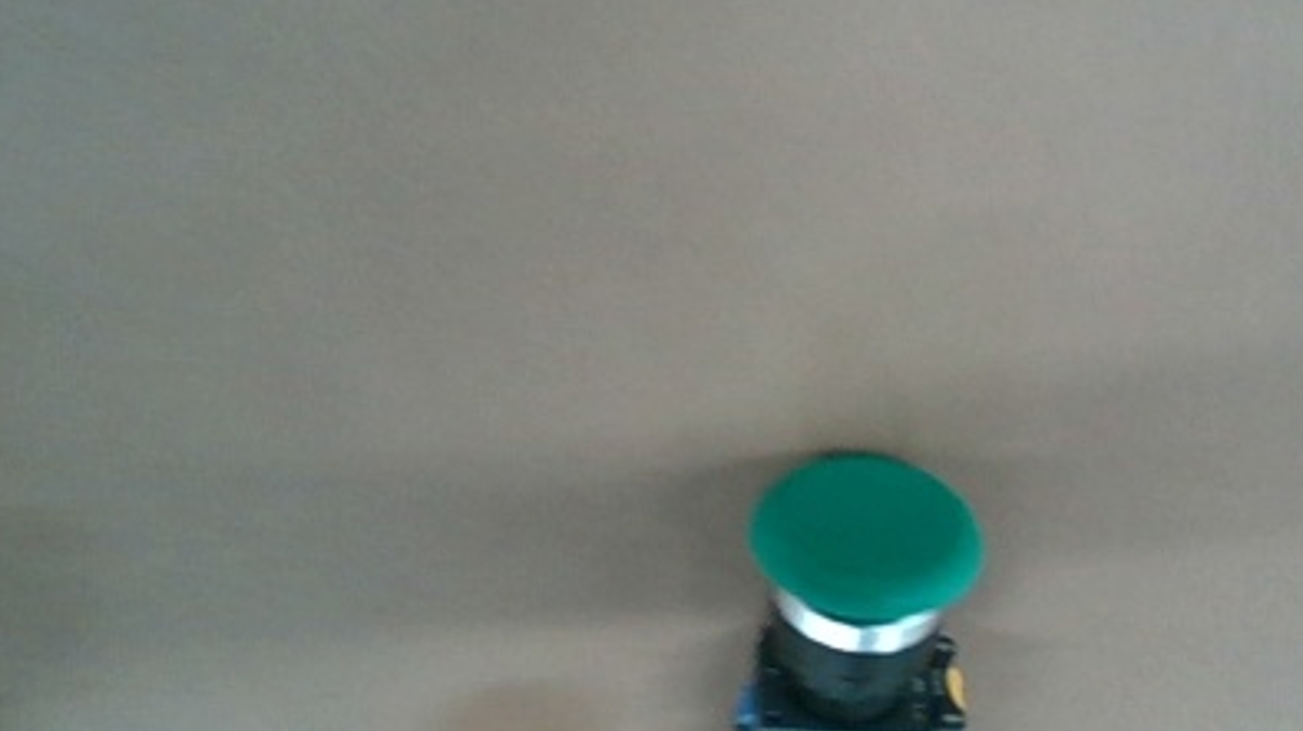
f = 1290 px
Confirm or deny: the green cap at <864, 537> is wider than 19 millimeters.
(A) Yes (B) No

A

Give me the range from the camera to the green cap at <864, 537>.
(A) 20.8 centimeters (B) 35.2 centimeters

A

